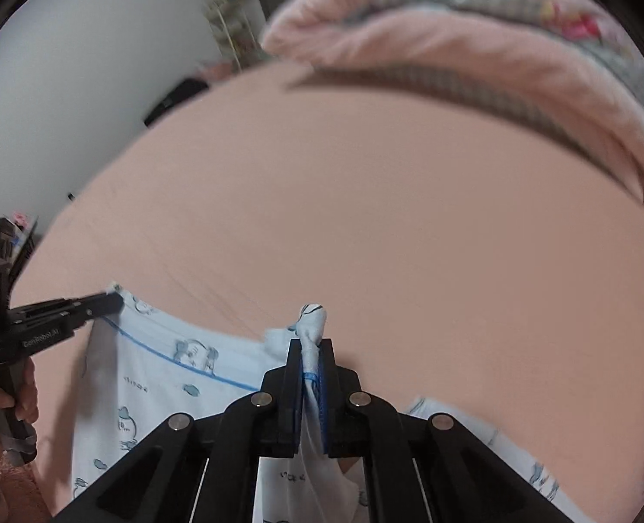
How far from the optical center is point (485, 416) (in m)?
0.13

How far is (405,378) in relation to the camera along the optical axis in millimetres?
161

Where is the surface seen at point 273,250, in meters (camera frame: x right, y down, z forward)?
(-0.045, -0.010, 0.246)

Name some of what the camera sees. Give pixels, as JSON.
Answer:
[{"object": "quilt", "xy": [486, 55]}]

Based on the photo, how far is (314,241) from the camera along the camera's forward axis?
24.4cm

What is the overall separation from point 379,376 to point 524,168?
1.074 feet

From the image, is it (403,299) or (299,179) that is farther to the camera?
(299,179)

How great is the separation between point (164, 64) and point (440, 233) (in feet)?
6.78

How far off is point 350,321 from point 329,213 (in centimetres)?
11.7

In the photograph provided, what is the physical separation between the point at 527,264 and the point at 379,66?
40.1cm

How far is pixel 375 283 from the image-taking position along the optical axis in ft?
0.68

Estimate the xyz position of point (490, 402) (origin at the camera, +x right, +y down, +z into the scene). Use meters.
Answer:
(0.118, 0.095, 0.136)

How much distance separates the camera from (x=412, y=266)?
21.1cm

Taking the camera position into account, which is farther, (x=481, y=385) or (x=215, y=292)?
(x=215, y=292)

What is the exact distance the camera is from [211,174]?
35.7 centimetres

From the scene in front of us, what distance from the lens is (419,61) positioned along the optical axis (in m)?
0.31

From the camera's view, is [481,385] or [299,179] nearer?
[481,385]

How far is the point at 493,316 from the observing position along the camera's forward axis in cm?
17.2
